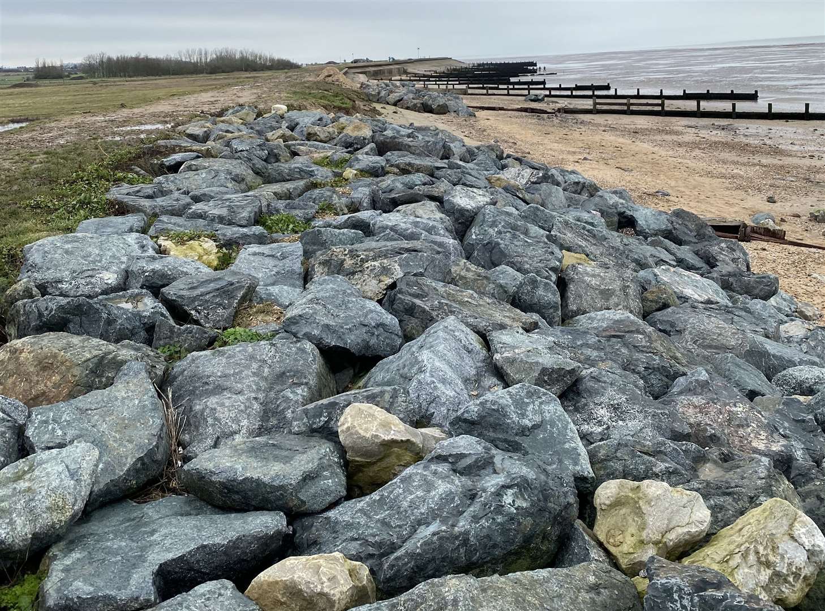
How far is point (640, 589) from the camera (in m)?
2.994
